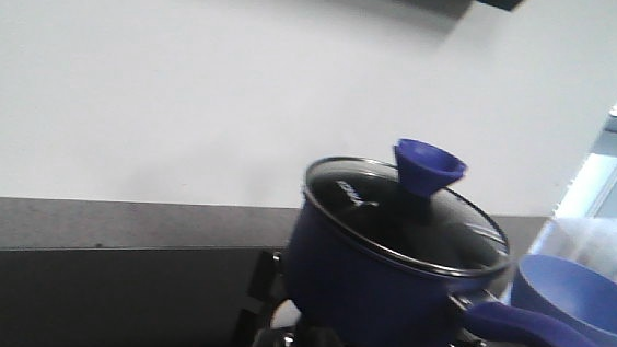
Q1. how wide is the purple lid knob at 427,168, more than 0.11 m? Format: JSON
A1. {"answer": false}

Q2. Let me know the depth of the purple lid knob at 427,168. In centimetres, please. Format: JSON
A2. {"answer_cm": 37.0}

